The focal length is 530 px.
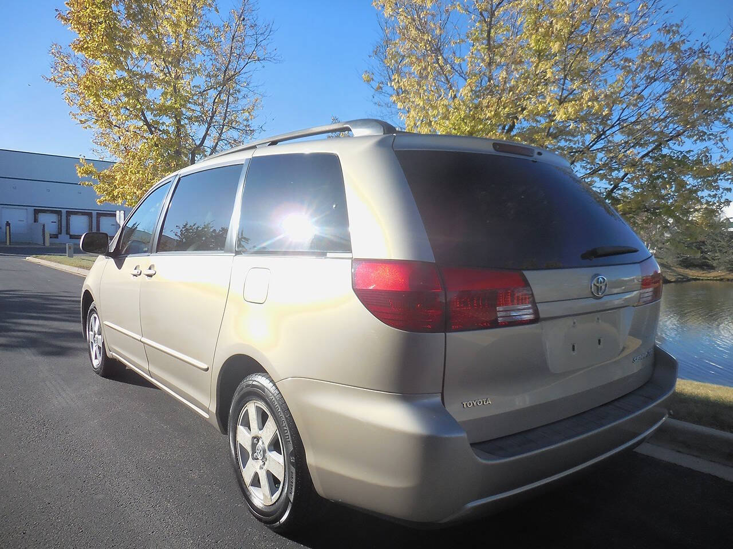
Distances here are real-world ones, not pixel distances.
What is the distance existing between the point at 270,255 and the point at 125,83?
11.5 meters

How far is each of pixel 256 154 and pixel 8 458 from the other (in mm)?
2429

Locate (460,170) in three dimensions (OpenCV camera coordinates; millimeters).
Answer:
(405, -446, 2264)

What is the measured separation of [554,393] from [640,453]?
1.76 meters

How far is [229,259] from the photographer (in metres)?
2.86

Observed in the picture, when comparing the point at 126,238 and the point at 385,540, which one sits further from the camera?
the point at 126,238

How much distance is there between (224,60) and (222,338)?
495 inches

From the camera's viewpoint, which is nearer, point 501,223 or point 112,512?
point 501,223

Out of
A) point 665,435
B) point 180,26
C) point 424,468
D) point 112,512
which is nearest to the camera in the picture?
point 424,468

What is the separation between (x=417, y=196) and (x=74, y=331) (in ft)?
22.9

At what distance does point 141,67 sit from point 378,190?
13.0m

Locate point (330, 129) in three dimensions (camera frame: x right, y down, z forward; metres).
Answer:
(-0.18, -0.72, 2.61)

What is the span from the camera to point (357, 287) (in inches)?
80.5

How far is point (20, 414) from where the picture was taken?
4.02m

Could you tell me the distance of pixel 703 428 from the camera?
347 centimetres

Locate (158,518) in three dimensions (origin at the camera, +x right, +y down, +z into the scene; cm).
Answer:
(-104, 122, 262)

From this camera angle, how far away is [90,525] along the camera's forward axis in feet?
8.38

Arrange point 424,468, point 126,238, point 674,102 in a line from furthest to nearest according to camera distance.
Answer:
point 674,102
point 126,238
point 424,468

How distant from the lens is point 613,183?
8.40 m

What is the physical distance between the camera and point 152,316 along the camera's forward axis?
3.60m

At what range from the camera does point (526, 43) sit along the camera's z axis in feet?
29.1

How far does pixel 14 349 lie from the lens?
611 cm

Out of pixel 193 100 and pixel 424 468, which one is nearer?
pixel 424 468
